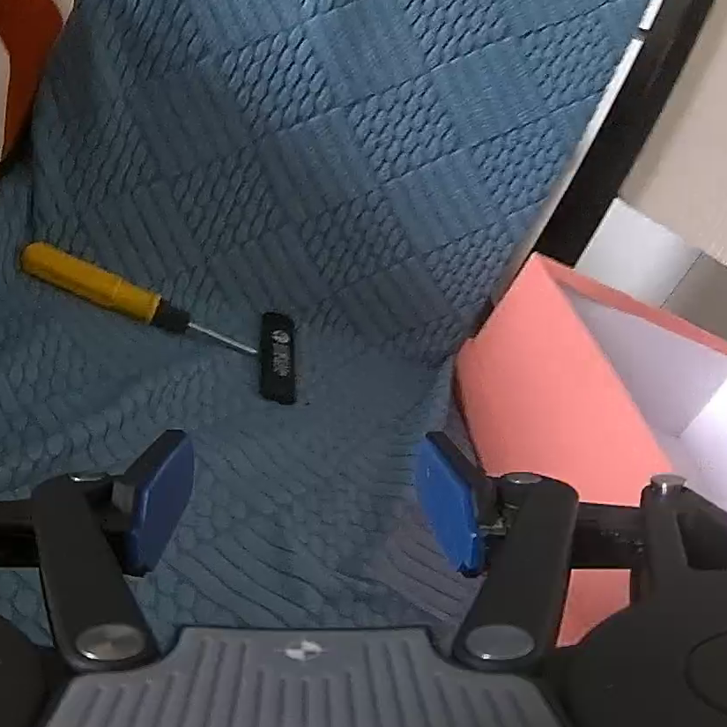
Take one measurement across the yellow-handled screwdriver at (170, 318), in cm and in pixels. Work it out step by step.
Real span ≈ 16.6 cm
Edge pixels: (22, 251), (254, 356)
Apparent span = √((254 - 22)² + (356 - 251)²) = 255 px
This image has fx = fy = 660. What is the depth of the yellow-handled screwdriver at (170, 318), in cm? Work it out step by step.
Depth = focal length × real span / apparent span = 660 × 16.6 / 255 = 43.0 cm
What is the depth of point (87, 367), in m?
0.360
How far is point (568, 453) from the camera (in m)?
0.369
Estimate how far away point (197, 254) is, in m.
0.446
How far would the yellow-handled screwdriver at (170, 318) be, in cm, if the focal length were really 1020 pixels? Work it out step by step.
Depth = focal length × real span / apparent span = 1020 × 16.6 / 255 = 66.4 cm
